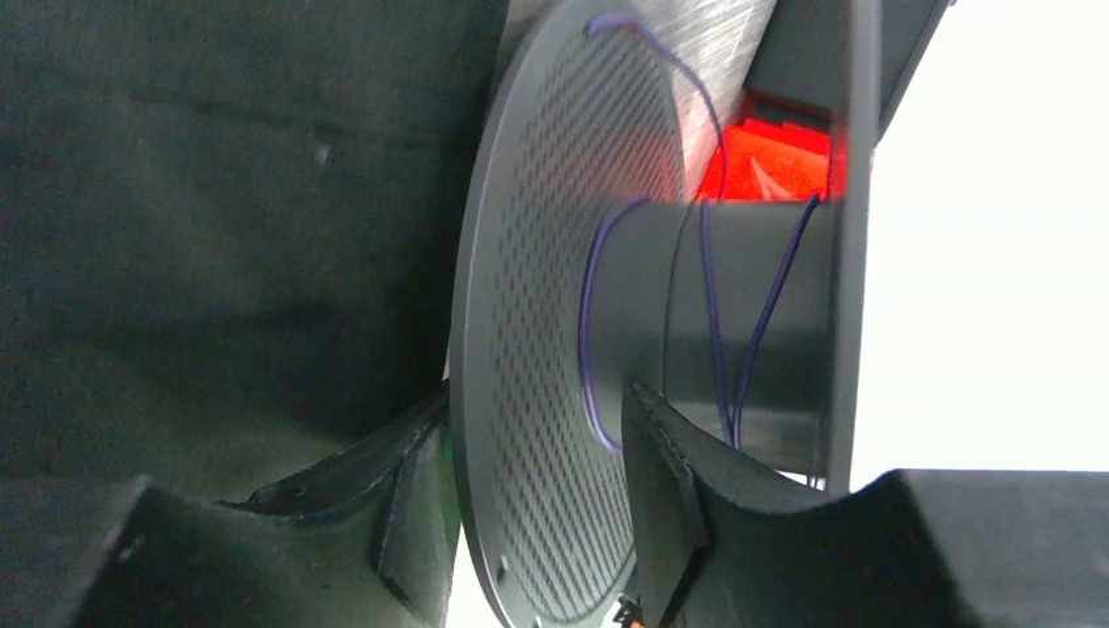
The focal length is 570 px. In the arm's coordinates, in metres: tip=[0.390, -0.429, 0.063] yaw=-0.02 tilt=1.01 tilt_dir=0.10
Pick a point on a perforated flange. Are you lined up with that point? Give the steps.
Perforated flange: at (549, 262)
Going straight down, the gripper lands at: (544, 385)
Offset right in the picture ≈ 0.009 m
Offset up in the picture ≈ 0.033 m
Picture right, in the arm's axes = (cos(yaw), sin(yaw)) = (cos(-0.02), sin(-0.02)) = (1.000, -0.020)
Picture up, in the arm's axes = (-sin(yaw), cos(yaw)) = (0.020, 1.000)
Move = offset right × picture right + offset up × picture up = 0.009 × (1.000, -0.020) + 0.033 × (0.020, 1.000) = (0.010, 0.033) m
Target = tip + move = (0.390, -0.429) + (0.010, 0.033) = (0.400, -0.396) m
Length of the move = √(0.010² + 0.033²) = 0.034 m
Lined up (within 0.02 m)? 0.034 ≥ 0.02, so no
